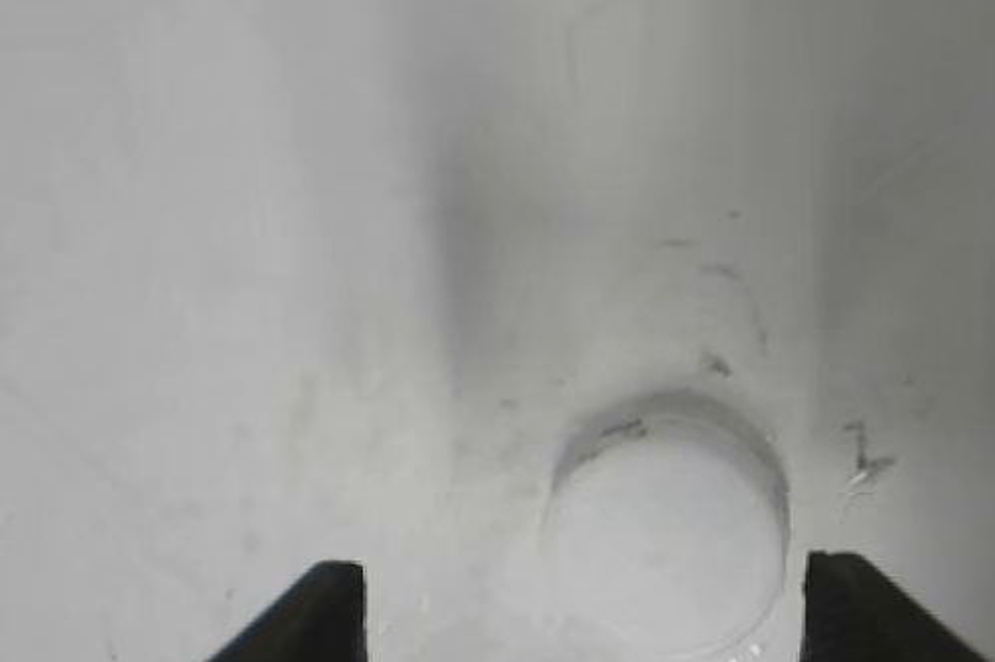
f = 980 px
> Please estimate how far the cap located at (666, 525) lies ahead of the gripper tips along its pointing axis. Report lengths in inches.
1.3 in.
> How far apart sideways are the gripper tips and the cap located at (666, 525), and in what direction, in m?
0.013 m right.
